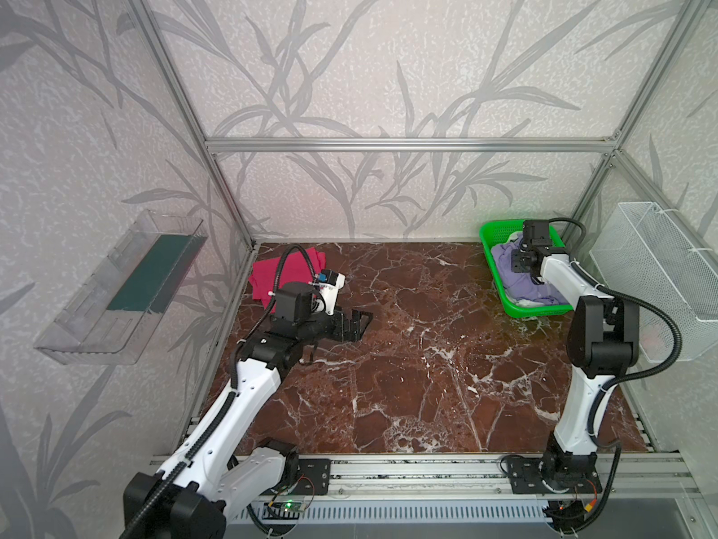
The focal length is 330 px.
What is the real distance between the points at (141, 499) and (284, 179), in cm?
90.0
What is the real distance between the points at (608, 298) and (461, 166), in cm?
63.5
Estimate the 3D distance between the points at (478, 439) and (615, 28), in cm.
102.8
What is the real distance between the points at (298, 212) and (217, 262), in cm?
31.5
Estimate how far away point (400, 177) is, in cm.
108.3
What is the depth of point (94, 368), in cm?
63.4
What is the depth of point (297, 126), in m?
0.949
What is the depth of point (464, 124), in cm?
95.0
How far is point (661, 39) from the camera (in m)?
0.787
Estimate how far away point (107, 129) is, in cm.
66.4
